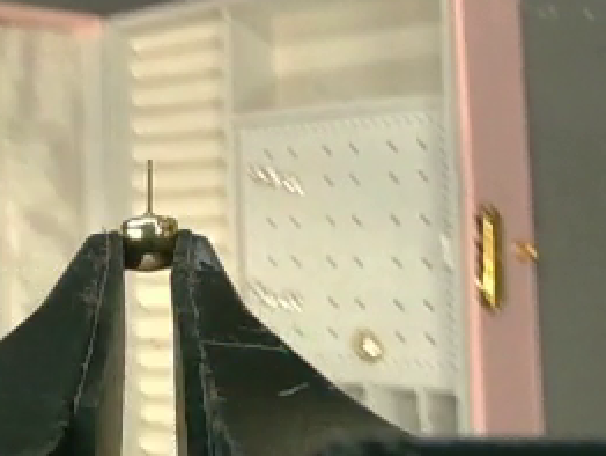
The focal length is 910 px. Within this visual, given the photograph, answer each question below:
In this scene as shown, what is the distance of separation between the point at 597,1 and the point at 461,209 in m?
0.122

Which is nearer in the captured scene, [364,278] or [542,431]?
[542,431]

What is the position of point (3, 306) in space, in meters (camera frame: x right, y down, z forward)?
(-0.136, 0.036, 0.400)

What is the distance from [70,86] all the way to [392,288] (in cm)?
18.3

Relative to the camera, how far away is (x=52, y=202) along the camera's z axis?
41.4 cm

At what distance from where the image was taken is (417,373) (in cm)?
35.8

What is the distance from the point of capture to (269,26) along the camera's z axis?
41.6 centimetres

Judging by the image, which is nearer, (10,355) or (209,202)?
(10,355)

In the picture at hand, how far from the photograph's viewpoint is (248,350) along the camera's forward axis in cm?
9.6

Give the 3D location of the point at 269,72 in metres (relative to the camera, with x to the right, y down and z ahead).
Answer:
(-0.016, -0.072, 0.419)

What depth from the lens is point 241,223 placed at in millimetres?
398

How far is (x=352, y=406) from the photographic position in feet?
0.273

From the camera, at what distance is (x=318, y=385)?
89 mm

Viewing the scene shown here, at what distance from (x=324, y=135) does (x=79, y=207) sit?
131 millimetres

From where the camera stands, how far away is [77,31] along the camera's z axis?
42.7cm

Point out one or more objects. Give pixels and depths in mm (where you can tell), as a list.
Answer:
- tiny stud earring [149, 237]: 137 mm
- ribbed ring rolls [174, 107]
- open pink jewelry box [498, 188]: 374 mm

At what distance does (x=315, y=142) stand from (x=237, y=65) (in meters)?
0.054

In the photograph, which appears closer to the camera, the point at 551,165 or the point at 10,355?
the point at 10,355
